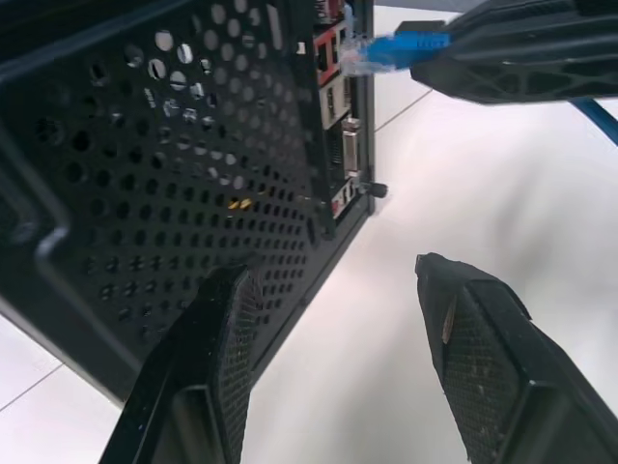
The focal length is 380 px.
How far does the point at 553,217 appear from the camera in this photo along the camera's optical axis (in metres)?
0.242

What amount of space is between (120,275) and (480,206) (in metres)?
0.233

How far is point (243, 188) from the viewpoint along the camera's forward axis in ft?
0.466

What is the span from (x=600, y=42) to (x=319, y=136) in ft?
0.345

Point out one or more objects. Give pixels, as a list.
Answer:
- mesh grille (194, 174)

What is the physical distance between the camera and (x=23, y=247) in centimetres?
8.1

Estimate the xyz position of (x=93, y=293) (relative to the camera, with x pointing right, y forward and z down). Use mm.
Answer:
(-56, 98, 15)

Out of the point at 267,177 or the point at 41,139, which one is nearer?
the point at 41,139

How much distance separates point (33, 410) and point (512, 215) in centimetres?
30.4

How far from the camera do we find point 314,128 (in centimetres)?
17.0

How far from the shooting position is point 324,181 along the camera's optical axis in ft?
0.634

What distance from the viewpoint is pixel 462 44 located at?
12.2 cm

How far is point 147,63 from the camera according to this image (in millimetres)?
96

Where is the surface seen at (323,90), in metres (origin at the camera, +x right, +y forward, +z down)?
(0.006, 0.171, -0.066)

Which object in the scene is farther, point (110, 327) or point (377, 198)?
point (377, 198)

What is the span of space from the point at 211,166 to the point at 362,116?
116mm

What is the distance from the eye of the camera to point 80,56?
81mm

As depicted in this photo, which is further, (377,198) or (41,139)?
(377,198)
